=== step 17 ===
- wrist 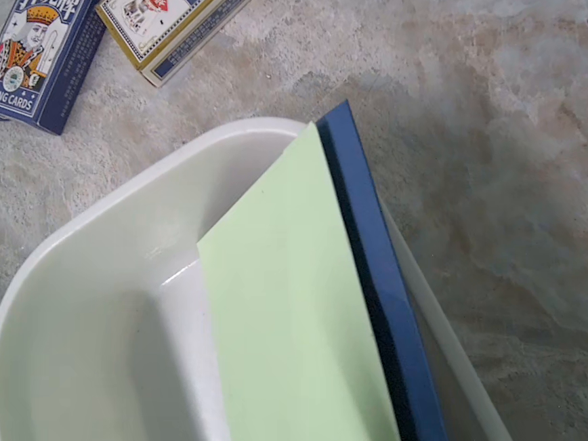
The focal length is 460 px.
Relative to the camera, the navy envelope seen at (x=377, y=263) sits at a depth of 12 centimetres.
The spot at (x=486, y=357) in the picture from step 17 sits 18 centimetres from the camera.
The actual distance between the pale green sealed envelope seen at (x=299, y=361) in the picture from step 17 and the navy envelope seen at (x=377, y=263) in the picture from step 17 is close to 4 centimetres.
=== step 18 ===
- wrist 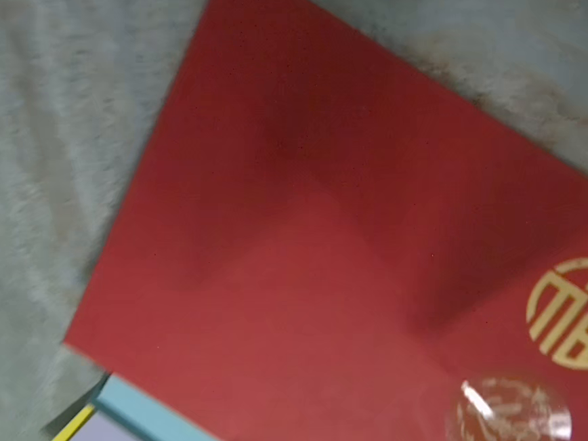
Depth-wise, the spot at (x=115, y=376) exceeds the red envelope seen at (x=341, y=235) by 3 centimetres.
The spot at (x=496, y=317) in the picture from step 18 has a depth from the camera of 12 centimetres.
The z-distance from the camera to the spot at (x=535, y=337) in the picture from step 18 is 12 centimetres.
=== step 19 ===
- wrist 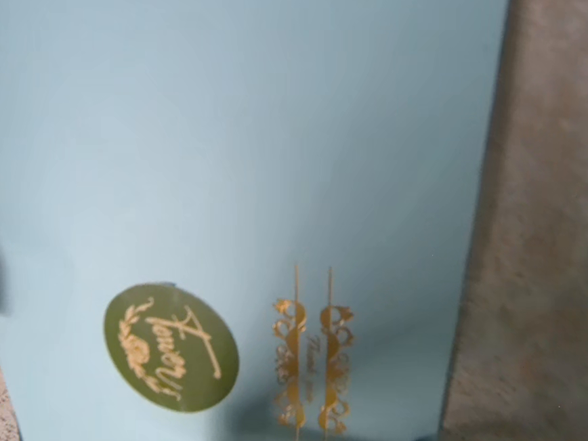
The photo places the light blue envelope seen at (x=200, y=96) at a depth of 8 centimetres.
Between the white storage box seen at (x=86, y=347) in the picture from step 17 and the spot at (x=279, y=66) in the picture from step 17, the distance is 16 centimetres.
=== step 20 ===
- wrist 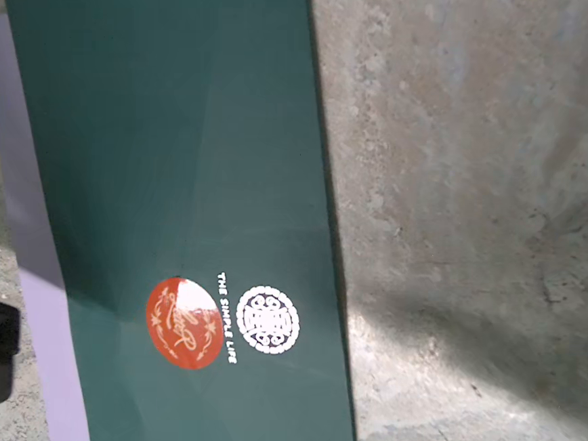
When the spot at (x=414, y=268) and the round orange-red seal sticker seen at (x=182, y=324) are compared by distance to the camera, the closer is the spot at (x=414, y=268).
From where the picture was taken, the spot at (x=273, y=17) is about 13 centimetres away.
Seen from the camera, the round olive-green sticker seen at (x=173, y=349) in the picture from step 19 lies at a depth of 11 centimetres.
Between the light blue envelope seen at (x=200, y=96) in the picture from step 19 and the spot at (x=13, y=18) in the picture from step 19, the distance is 4 centimetres.
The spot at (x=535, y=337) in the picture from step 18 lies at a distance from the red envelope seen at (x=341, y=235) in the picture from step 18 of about 6 centimetres.
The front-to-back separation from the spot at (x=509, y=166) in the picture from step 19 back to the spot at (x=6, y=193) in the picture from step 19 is 3 centimetres.
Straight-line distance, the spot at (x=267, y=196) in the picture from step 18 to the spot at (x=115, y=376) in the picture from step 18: 8 centimetres.
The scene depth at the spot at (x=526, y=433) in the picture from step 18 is 13 centimetres.
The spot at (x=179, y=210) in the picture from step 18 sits 13 centimetres from the camera.
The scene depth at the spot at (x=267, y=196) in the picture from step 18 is 13 centimetres.
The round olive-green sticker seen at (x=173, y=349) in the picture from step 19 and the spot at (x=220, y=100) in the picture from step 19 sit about 6 centimetres from each other.
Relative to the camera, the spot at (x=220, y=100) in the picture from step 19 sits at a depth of 8 centimetres.
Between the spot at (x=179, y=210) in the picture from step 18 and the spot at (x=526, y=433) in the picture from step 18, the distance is 12 centimetres.
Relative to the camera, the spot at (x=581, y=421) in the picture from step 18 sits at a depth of 13 centimetres.
